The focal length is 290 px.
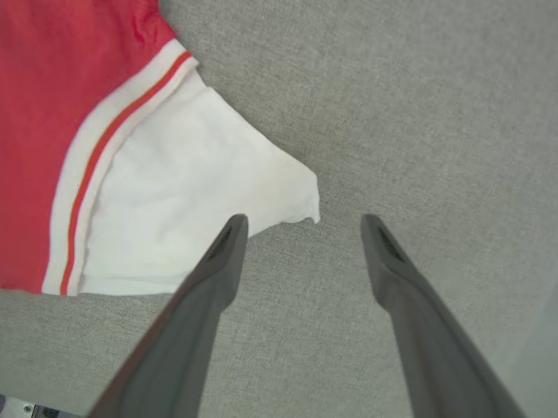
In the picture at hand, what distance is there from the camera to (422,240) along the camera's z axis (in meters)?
0.185

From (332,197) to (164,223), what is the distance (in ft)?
0.325

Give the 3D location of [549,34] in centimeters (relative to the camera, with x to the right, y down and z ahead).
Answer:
(19.2, -12.4, 17.6)

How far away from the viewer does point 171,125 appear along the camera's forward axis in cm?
15.2

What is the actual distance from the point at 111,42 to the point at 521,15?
25.4 cm

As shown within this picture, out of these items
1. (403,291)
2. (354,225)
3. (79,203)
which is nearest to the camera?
(403,291)

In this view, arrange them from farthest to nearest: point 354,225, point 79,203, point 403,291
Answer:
point 354,225, point 79,203, point 403,291

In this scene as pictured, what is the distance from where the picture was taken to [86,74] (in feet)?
0.467

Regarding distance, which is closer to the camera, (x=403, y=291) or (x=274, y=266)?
(x=403, y=291)

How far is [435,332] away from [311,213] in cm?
11.5

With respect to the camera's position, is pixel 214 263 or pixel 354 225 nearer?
pixel 214 263

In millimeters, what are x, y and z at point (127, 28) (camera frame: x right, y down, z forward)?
(-75, -90, 141)

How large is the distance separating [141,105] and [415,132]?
0.521 ft

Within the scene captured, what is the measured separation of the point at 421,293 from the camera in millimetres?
70

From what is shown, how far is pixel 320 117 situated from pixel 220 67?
0.062 m

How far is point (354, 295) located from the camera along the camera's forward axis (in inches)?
7.38

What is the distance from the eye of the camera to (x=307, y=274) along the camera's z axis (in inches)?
7.18

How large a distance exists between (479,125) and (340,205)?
0.110 meters

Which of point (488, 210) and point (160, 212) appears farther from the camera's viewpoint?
point (488, 210)

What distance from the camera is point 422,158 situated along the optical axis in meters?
0.176

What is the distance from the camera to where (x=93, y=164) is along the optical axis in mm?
149

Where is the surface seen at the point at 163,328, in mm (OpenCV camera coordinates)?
(-26, 27, 67)

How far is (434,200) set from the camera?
18.2cm
